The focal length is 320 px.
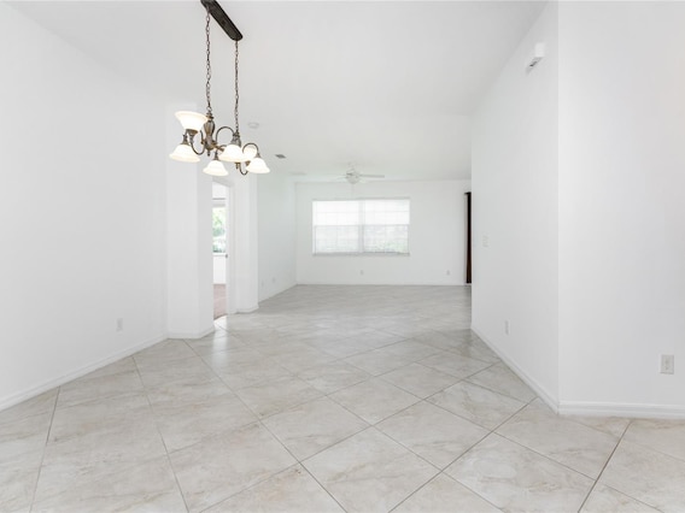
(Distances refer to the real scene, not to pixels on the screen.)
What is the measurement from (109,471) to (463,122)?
15.5 feet

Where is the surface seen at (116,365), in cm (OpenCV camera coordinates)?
(-207, 100, 292)

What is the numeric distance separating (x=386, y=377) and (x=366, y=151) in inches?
160

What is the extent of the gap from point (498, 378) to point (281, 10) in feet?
10.4

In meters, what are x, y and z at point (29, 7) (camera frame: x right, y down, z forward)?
(-2.15, -1.71, 2.20)

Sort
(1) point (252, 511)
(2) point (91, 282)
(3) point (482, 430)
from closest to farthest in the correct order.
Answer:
1. (1) point (252, 511)
2. (3) point (482, 430)
3. (2) point (91, 282)

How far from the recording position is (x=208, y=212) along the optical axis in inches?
151

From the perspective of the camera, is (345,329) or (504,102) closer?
(504,102)

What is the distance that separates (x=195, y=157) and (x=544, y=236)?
96.0 inches

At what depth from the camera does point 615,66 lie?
6.21 ft

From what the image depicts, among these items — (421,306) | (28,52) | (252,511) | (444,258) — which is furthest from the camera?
(444,258)

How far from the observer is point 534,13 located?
7.04 feet

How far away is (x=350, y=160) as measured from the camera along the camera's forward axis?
20.1 feet

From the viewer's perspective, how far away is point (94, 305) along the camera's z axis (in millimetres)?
2826

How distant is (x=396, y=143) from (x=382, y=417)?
168 inches

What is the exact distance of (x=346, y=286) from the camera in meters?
8.17

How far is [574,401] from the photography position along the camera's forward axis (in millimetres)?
1991

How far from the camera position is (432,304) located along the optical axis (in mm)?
5784

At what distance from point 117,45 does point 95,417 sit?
2.79 m

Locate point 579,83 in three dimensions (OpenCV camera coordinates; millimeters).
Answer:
(1463, -1066, 1932)

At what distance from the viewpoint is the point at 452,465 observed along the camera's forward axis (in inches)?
60.2

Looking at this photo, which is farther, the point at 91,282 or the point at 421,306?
the point at 421,306

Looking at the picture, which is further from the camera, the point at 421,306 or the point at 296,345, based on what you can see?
the point at 421,306
